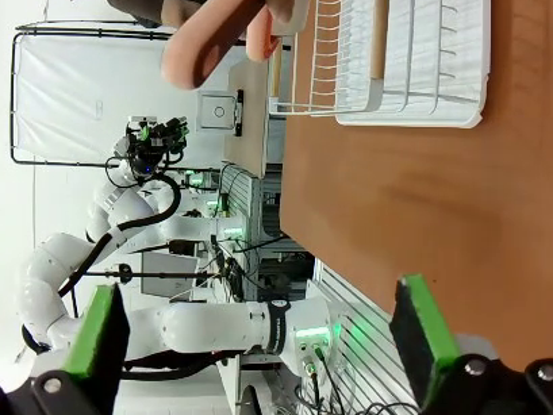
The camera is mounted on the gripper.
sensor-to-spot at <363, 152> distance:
82 cm.
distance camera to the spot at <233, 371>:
245 cm.
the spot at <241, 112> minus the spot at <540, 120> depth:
226 cm.
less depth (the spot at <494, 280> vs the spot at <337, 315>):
The spot at <494, 280>.
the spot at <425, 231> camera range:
63 cm.
